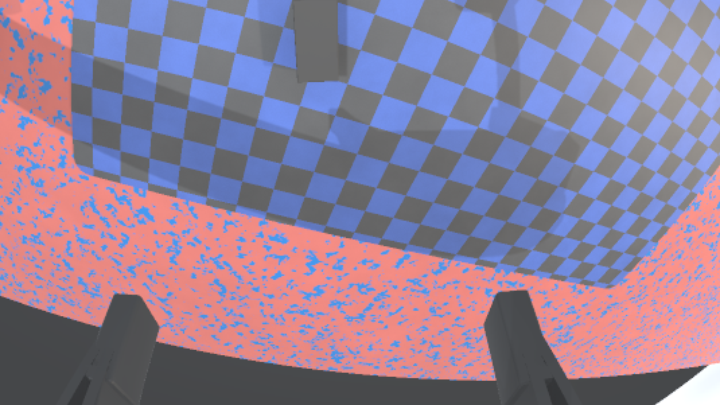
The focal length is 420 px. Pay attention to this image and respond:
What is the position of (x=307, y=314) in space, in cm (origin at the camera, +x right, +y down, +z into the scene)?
(-5.7, 12.2, 45.0)

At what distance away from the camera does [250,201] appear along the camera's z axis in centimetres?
34.0

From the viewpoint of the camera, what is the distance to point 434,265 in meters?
0.409

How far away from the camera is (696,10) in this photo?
0.240 m

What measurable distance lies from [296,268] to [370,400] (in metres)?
2.335

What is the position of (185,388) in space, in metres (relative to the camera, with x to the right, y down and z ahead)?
(-1.056, 1.141, 2.266)

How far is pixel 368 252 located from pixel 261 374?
2.033m

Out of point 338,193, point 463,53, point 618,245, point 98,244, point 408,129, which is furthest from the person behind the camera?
point 618,245

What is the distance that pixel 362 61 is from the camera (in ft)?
0.881

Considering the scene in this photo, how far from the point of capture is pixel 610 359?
0.623 m

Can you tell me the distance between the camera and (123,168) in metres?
0.310

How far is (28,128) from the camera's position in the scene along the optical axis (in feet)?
0.905

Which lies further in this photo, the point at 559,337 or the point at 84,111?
the point at 559,337

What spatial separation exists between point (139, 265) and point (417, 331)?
0.322 meters

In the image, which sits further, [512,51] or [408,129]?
[408,129]

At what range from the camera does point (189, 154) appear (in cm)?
30.6

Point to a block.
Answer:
(316, 37)

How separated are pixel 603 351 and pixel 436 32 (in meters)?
0.606
